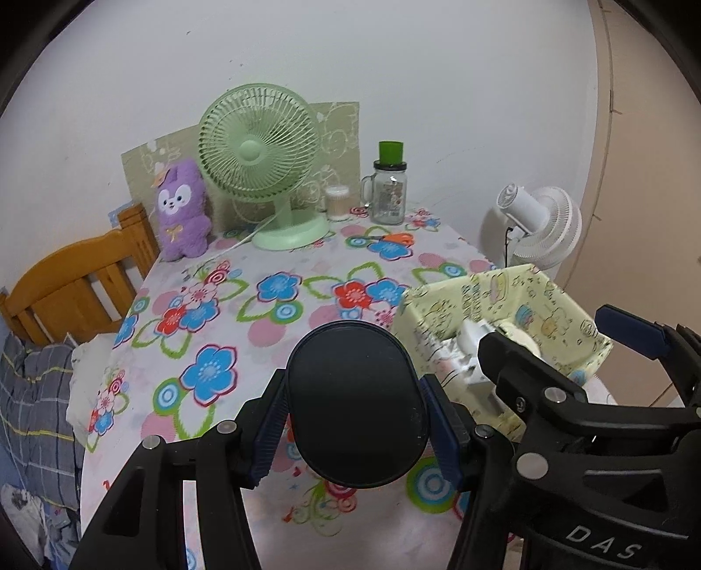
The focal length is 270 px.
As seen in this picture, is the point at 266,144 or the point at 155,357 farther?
the point at 266,144

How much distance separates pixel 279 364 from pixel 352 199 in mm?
499

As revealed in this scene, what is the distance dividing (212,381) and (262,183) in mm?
311

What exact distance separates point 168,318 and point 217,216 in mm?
324

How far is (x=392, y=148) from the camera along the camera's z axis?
1.554 ft

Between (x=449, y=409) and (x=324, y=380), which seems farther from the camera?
(x=324, y=380)

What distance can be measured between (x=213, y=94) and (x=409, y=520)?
0.768 metres

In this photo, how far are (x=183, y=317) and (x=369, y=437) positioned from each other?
0.396m

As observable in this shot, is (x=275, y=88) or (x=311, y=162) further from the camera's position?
(x=311, y=162)

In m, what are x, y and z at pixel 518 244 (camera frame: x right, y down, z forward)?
(0.513, -0.194, 0.706)

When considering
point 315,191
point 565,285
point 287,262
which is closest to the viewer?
point 287,262

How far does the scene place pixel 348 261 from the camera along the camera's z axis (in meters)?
0.468

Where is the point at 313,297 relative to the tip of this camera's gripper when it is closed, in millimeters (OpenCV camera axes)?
(-59, -49, 267)

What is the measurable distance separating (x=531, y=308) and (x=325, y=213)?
50.4cm

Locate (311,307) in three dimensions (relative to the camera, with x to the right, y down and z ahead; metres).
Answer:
(-0.059, 0.001, 0.380)

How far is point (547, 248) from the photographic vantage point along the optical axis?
602mm

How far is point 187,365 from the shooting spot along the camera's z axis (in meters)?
0.300

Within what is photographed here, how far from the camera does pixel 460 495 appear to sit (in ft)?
0.602

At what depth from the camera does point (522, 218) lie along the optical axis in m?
0.633

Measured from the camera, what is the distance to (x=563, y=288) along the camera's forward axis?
1.049m

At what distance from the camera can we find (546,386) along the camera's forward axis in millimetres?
64

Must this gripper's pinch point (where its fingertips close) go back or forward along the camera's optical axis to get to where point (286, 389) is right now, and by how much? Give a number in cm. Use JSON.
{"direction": "back", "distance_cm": 2.6}

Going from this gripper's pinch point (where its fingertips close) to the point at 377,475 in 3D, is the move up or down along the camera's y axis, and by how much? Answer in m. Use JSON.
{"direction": "down", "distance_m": 0.025}

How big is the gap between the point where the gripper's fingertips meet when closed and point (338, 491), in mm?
144

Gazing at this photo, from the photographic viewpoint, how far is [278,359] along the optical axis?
1.021 feet

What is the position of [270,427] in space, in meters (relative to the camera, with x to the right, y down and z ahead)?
(-0.028, 0.041, 0.081)

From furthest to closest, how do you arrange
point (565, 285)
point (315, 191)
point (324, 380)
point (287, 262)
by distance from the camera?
point (565, 285), point (315, 191), point (287, 262), point (324, 380)
